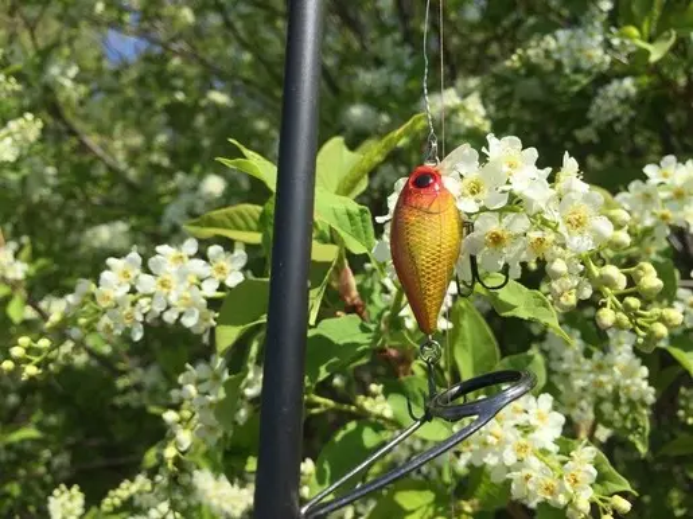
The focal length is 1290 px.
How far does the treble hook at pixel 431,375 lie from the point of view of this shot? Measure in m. 0.275 meters.
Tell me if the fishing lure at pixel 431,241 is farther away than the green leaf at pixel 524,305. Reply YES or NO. NO.
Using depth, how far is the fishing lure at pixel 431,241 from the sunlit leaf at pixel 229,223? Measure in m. 0.133 meters.
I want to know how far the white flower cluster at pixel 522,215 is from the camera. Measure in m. 0.293 meters.
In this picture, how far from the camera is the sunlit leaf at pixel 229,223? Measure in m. 0.390 meters.
